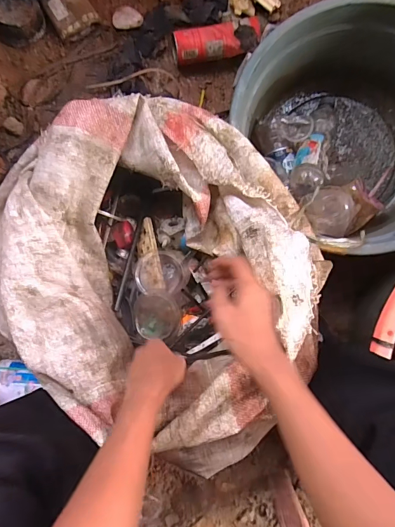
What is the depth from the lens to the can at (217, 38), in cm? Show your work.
Edges: (175, 48), (261, 33)
Physical size across the view ≈ 19.7 cm
Size in pixels = √((261 - 175)² + (48 - 33)²) = 87 px
Focal length ≈ 370 px
Depth = focal length · physical size / size in pixels = 370 · 19.7 / 87 = 83.8 cm
